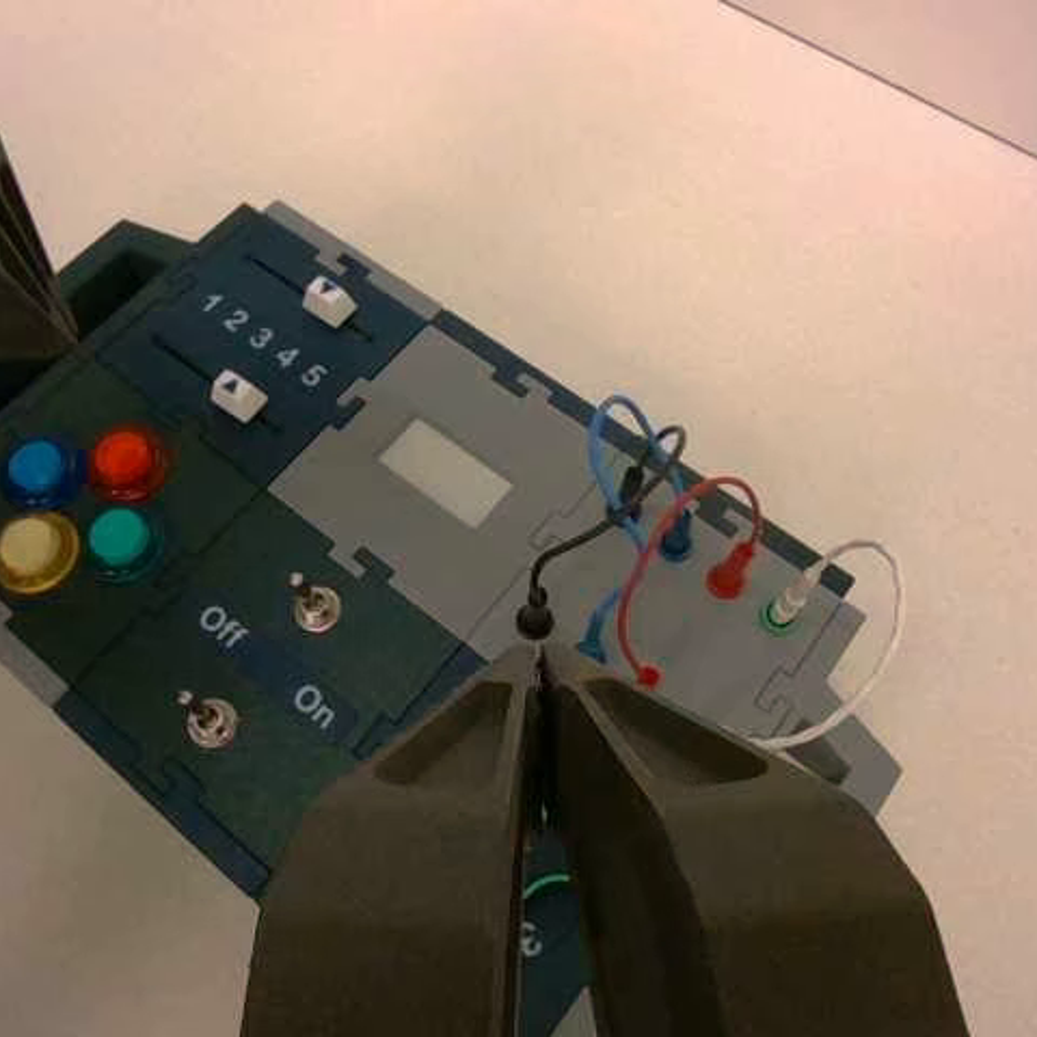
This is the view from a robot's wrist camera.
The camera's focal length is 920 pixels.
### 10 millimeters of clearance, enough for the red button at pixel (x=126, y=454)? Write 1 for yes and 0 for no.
0

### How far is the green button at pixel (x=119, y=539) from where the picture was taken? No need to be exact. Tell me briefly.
Roughly 335 millimeters.

